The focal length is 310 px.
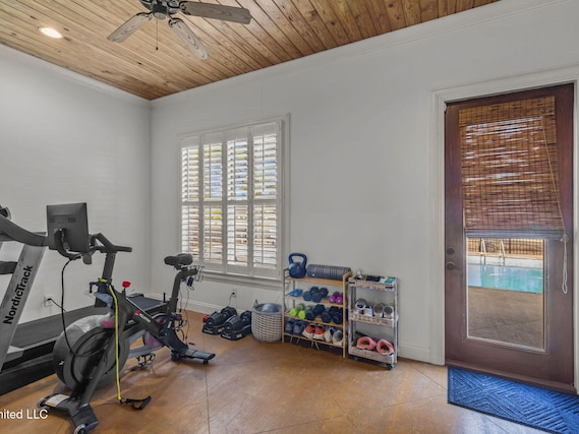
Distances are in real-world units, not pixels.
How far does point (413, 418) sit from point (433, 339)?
91 centimetres

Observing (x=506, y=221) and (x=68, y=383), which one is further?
(x=506, y=221)

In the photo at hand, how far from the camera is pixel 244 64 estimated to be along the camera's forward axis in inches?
143

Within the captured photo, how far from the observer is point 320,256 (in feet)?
11.3

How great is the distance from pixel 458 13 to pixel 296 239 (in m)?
2.61

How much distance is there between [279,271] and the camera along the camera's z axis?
3670 millimetres

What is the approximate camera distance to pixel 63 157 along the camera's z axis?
12.1 feet

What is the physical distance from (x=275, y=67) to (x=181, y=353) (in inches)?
128

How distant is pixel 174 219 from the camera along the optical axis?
4.52 m

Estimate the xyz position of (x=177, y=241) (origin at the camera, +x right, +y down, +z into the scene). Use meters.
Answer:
(-1.63, 0.36, 4.46)

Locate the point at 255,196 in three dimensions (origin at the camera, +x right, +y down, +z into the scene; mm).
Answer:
(-419, -252, 3819)

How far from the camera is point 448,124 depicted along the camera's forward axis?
2.87 meters

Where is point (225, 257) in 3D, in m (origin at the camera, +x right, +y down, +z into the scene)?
(-0.85, 0.54, 4.07)

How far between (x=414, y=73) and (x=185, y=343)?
11.7ft

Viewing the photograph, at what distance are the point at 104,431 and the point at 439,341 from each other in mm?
2705

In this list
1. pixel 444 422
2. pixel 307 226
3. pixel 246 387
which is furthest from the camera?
pixel 307 226

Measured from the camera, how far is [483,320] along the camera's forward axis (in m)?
2.78

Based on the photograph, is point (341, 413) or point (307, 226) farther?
point (307, 226)

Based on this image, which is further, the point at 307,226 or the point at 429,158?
the point at 307,226

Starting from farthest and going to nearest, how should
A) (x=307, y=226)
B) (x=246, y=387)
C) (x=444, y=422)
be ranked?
(x=307, y=226) > (x=246, y=387) > (x=444, y=422)

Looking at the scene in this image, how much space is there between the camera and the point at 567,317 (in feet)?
8.19

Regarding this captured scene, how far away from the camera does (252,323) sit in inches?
135

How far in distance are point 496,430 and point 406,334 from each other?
1026 mm
